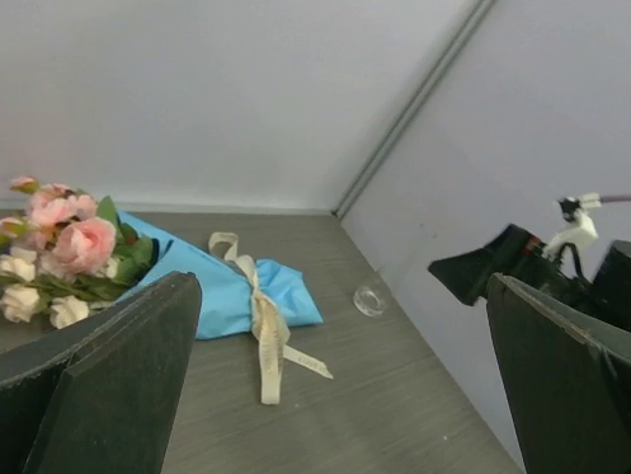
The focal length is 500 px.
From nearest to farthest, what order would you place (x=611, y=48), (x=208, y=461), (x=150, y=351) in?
1. (x=150, y=351)
2. (x=208, y=461)
3. (x=611, y=48)

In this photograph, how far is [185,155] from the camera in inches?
35.01

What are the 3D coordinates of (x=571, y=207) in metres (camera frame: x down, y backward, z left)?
(-0.030, -0.504, -0.270)

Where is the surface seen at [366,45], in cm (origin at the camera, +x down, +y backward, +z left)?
(-35.4, -90.2, -9.4)

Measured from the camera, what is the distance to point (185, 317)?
0.139 meters

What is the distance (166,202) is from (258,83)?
0.283m

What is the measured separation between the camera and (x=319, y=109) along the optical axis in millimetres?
966

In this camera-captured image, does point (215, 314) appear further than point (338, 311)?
No

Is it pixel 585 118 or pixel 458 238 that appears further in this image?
pixel 458 238

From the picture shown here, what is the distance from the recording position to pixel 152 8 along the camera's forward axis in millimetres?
670

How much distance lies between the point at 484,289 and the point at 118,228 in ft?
1.560

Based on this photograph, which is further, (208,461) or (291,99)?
(291,99)

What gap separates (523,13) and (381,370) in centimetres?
71.3

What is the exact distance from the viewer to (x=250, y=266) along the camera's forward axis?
0.804m

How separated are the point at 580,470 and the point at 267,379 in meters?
0.661

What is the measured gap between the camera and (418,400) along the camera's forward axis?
0.872 metres

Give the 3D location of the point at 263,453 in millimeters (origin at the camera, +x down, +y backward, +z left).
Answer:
(278, -658, 66)

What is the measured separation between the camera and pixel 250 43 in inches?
30.86

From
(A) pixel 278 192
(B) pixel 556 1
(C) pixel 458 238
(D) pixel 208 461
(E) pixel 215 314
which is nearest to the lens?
(D) pixel 208 461

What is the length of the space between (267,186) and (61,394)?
38.87 inches

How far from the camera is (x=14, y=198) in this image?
2.535 ft

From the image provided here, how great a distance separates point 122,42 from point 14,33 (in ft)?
0.408

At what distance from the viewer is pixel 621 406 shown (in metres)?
0.074
